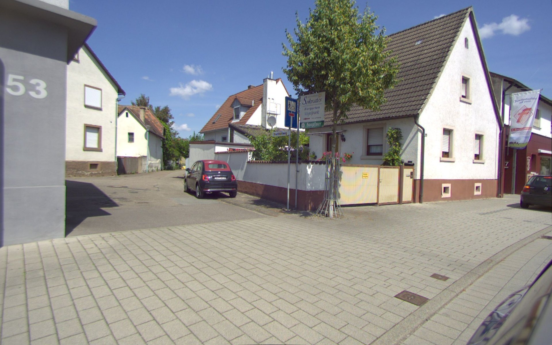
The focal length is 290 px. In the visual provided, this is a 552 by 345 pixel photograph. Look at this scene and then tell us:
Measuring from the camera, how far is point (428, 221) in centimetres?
791

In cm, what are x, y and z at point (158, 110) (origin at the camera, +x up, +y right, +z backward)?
(904, -1820, -4557)

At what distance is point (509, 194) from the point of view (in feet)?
56.3

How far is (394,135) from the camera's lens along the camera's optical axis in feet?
39.9

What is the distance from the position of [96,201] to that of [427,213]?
10784 mm

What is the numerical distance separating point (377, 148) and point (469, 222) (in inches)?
236

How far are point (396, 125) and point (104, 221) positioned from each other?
11.4 m

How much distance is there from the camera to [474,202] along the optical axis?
12.7 metres

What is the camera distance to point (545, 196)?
1119 centimetres

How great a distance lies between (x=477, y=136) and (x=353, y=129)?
626 cm

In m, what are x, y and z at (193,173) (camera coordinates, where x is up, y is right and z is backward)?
(-0.16, -3.24, -11.79)

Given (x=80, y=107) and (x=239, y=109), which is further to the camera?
(x=239, y=109)

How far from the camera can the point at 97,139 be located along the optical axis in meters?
20.7

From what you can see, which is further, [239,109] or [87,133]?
[239,109]

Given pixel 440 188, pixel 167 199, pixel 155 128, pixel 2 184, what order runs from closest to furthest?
pixel 2 184 < pixel 167 199 < pixel 440 188 < pixel 155 128

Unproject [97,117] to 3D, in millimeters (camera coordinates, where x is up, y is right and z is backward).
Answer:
(3602, -12533, -20507)

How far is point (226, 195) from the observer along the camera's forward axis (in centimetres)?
1246

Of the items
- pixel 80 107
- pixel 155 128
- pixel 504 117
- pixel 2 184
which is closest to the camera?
pixel 2 184

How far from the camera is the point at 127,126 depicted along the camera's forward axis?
97.0 ft

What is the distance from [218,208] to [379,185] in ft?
19.9

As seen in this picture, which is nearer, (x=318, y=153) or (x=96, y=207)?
(x=96, y=207)

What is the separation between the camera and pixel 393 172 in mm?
11144

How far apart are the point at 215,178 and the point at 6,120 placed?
706 cm
